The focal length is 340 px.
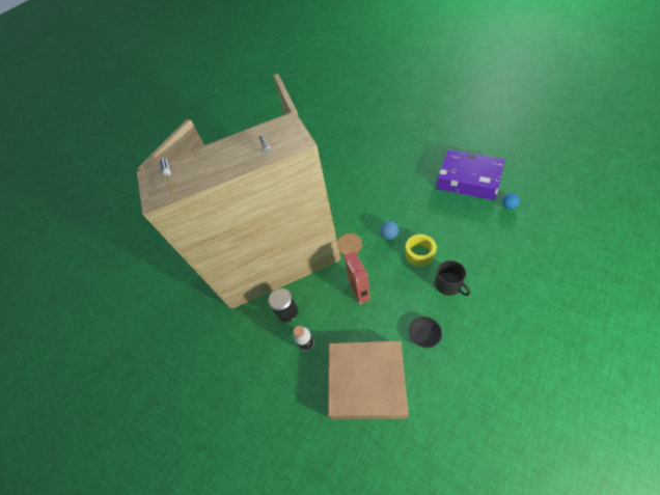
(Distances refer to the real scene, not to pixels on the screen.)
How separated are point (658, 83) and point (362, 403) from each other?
1.895 metres

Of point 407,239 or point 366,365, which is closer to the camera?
point 366,365

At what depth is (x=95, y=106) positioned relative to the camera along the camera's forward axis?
2.089m

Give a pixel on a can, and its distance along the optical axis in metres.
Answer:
[283,305], 1.063 metres

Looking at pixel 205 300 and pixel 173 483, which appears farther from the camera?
pixel 205 300

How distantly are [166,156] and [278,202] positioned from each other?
0.323 metres

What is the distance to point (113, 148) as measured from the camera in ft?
5.985

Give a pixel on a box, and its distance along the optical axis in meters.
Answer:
(470,174), 1.310 meters

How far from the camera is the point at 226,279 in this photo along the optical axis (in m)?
1.069

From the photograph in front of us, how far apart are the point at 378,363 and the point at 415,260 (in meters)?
0.380

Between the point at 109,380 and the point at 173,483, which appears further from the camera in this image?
the point at 109,380

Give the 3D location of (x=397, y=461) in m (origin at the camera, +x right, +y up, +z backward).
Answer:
(0.178, -0.555, -0.894)

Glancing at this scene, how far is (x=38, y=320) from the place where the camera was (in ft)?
4.237

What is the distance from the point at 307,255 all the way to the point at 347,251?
181mm

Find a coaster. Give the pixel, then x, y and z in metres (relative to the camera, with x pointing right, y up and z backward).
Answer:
(349,243), at (0.073, 0.016, -1.285)

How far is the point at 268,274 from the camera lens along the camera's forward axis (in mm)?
1138

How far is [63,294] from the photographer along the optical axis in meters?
1.342

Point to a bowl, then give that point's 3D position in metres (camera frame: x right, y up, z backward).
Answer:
[424,332], at (0.295, -0.263, -1.064)

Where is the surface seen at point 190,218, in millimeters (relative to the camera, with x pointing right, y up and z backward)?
(-335, 70, -832)

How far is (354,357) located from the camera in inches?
39.15

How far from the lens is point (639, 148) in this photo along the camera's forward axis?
134.6 cm
